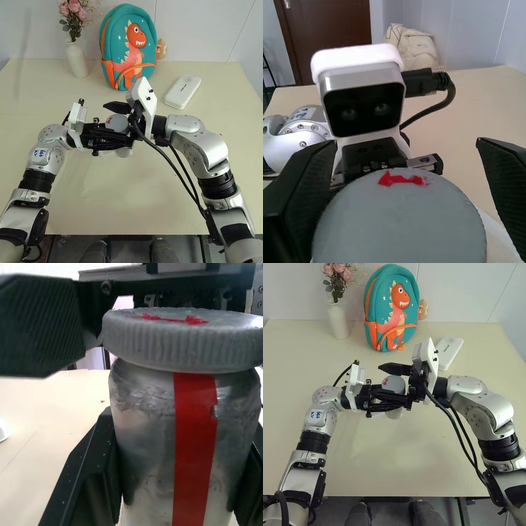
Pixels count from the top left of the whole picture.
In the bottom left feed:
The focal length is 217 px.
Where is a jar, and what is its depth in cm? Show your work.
Location: (183, 455)
Endpoints: (112, 417), (258, 417)
Apparent size = 258 - 112 = 146 px
Actual size ≈ 4.1 cm
Distance = focal length * actual size / apparent size = 217 * 4.1 / 146 = 6.1 cm
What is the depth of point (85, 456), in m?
0.060
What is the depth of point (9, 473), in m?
0.270
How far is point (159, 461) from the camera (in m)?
0.058
